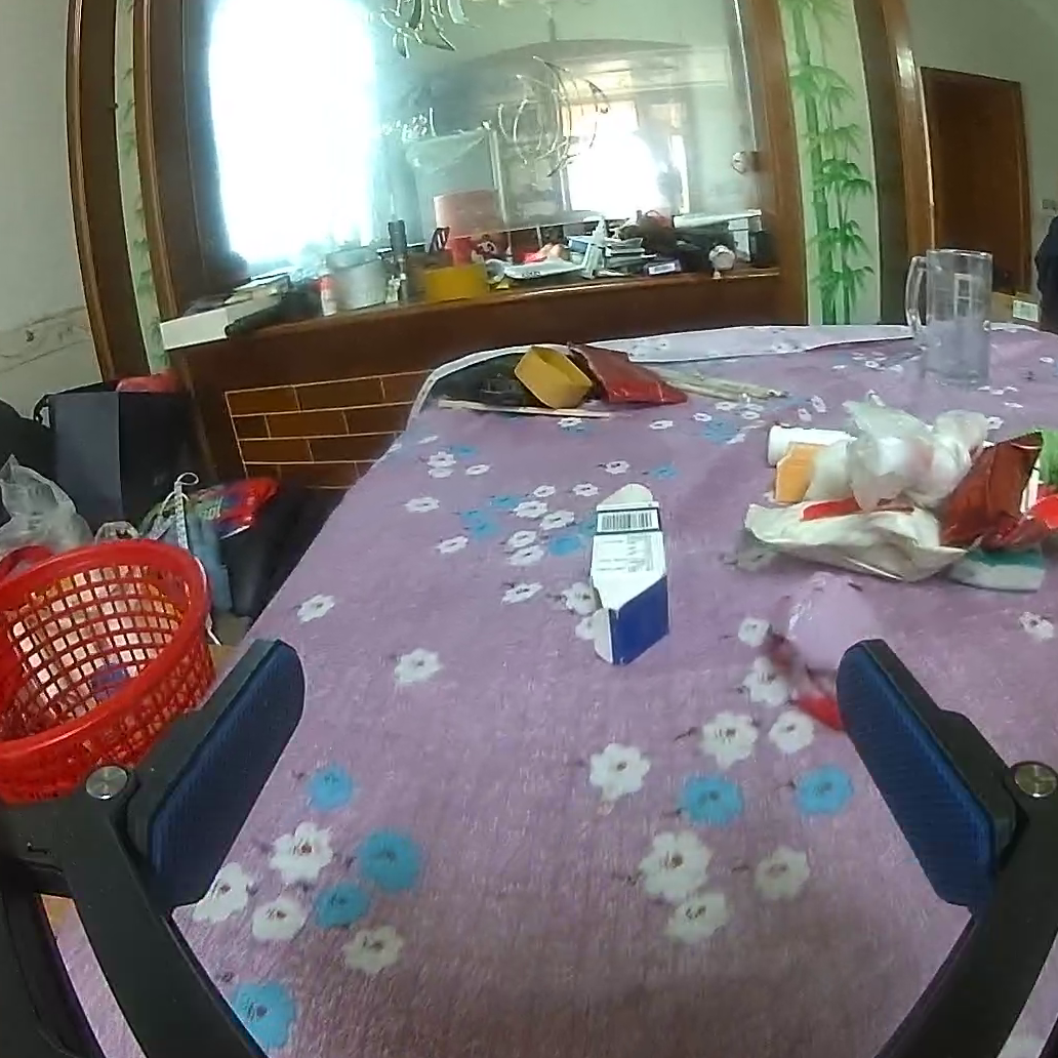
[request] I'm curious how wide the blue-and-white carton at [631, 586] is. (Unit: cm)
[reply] around 3.5 centimetres
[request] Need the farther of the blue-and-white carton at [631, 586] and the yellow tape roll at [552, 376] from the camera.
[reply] the yellow tape roll
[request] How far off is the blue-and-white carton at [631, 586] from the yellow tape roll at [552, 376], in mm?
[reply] around 374 millimetres
